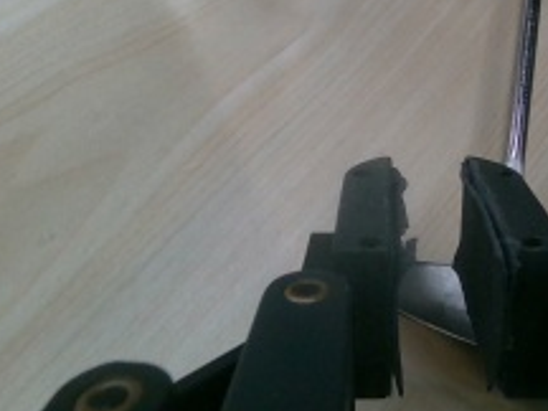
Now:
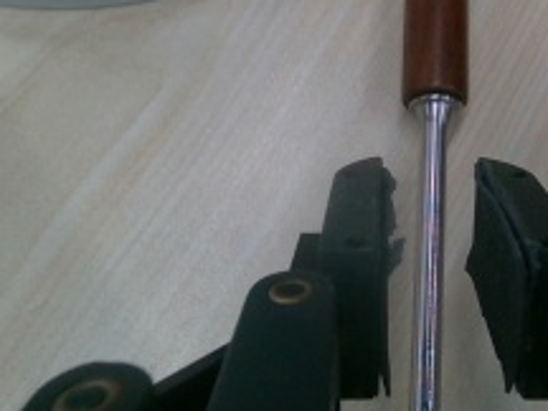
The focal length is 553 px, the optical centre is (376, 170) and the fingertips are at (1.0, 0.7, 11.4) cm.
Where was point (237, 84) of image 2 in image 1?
[364, 39]
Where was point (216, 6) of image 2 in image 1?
out of view
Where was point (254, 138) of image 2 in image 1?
[374, 79]
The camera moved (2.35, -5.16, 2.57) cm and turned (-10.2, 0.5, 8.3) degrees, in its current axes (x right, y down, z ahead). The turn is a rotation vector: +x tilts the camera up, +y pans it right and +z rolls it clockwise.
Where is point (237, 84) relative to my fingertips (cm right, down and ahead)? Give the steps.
Same point in image 1: (364, 39)
Lens distortion: small
With the camera's turn undone = (364, 39) rotated by (10.2, -0.5, -8.3) degrees = (331, -67)
Parallax in y = -67 - 84 = -151 px
Pixels from centre = -67 - 170 = -237 px
Depth = (focal length × move down - pixels from centre × move ahead) / parallax = (553 × (-5.16) - (-237) × 2.57) / (-151) = (-2853.48 - (-609.09)) / (-151) = -2244.39 / (-151) = 14.9 cm
Right of the camera = (x - centre x) × depth / focal length = (237 - 376) × 14.9 / 553 = -3.7 cm
Down from the camera = (y - centre y) × depth / focal length = (84 - 170) × 14.9 / 553 = -2.3 cm
From the fingertips = (right, down, depth) - fingertips = (-3.7, -2.3, 14.9) - (1.0, 0.7, 11.4) = (-4.7, -3.0, 3.5) cm
Is that point where the fingertips would close? no
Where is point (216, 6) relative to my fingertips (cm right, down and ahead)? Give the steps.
Same point in image 1: out of view, so can't triangulate
Estimated depth ≈ 15.3 cm
Right of the camera = (x - centre x) × depth / focal length = (216 - 376) × 15.3 / 553 = -4.4 cm
Down from the camera = (y - centre y) × depth / focal length = (6 - 170) × 15.3 / 553 = -4.5 cm
From the fingertips = (right, down, depth) - fingertips = (-4.4, -4.5, 15.3) - (1.0, 0.7, 11.4) = (-5.4, -5.2, 3.9) cm
Is that point where the fingertips would close? no
